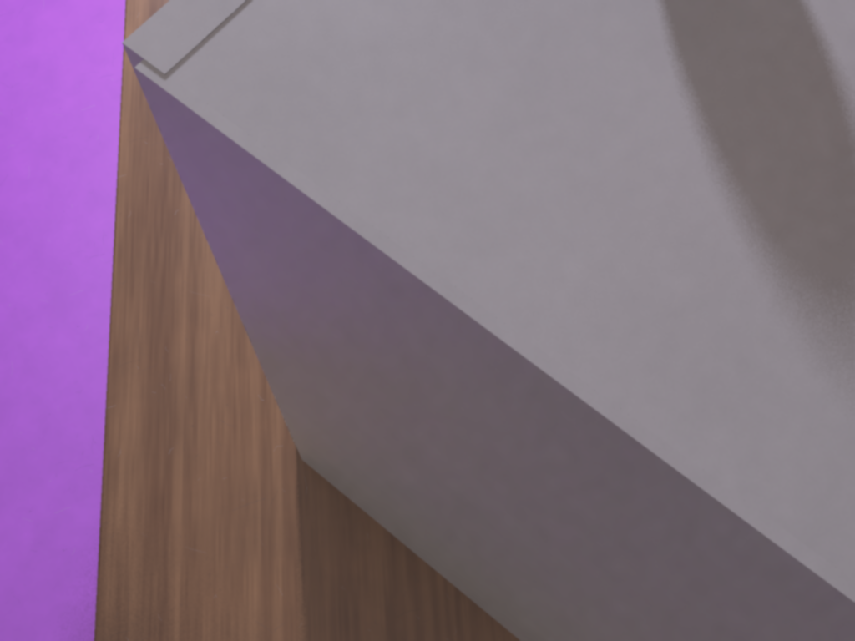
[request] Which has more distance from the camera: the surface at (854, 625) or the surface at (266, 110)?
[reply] The surface at (266, 110).
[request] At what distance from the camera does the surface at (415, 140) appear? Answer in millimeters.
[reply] 284 mm from the camera.
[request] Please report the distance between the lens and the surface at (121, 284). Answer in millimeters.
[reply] Depth: 708 mm.
